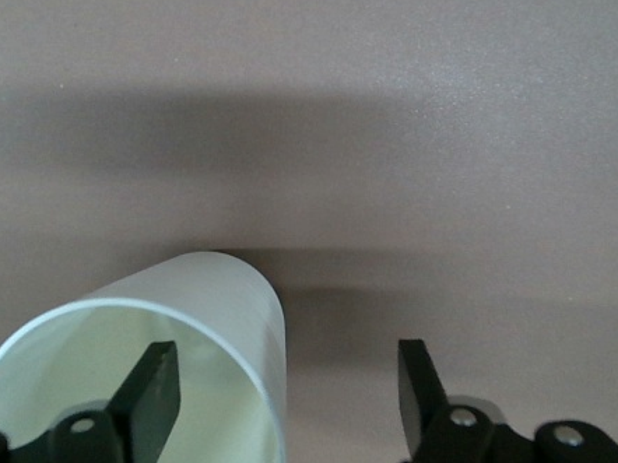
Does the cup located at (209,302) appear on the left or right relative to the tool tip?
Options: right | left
left
